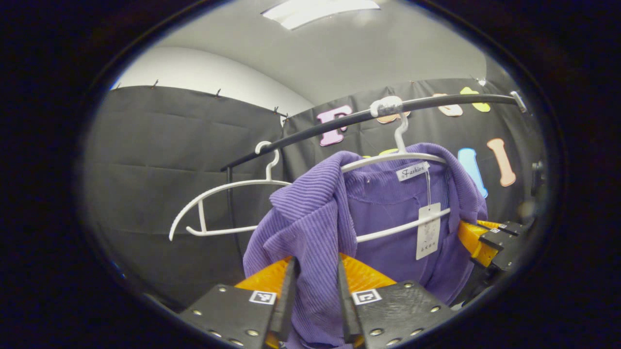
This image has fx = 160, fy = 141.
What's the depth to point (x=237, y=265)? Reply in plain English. Point (x=237, y=265) is at a depth of 779 mm.
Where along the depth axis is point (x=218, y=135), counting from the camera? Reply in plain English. Relative to the camera, point (x=218, y=135) sits at a depth of 969 mm.
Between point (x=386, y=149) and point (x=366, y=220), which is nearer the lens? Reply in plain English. Between point (x=366, y=220) and point (x=386, y=149), the one that comes first in depth is point (x=366, y=220).
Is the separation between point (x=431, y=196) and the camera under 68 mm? no
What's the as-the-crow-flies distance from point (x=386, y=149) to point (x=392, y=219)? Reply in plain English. The straight-line distance between point (x=386, y=149) and point (x=392, y=219) is 796 mm.
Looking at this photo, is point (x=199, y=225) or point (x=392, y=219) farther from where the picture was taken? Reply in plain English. Comparing point (x=199, y=225) with point (x=392, y=219), the object at greater depth is point (x=199, y=225).
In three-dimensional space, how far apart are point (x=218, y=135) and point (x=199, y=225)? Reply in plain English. Measured in 3D, the distance from point (x=218, y=135) to point (x=199, y=225) is 725 mm.
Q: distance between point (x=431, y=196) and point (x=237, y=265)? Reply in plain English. A straight line from point (x=431, y=196) to point (x=237, y=265) would be 1098 mm long.
